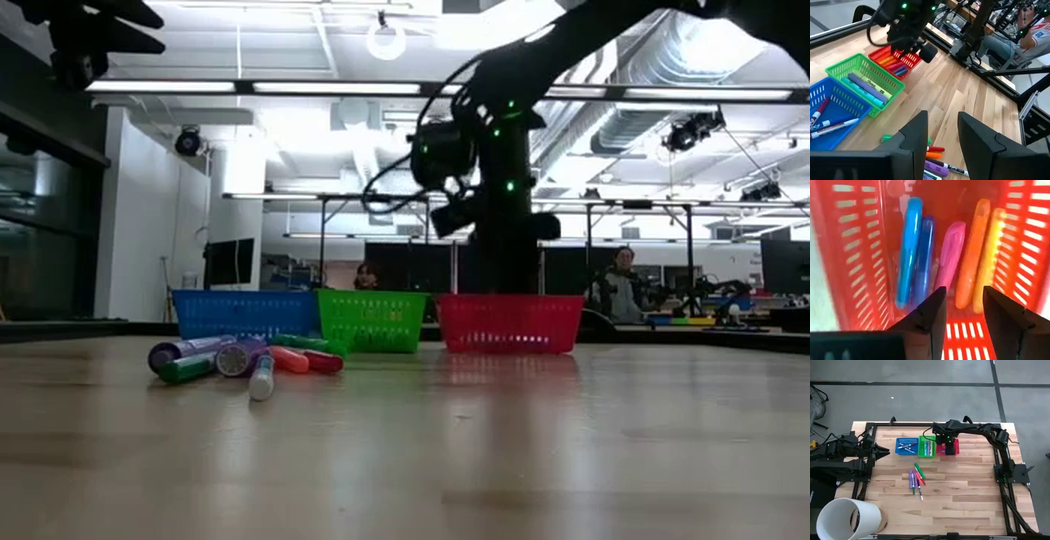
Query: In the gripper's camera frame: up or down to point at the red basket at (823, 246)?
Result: up
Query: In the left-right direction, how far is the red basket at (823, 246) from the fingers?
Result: left: 6.7cm
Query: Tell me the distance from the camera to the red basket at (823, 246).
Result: ~7.7cm
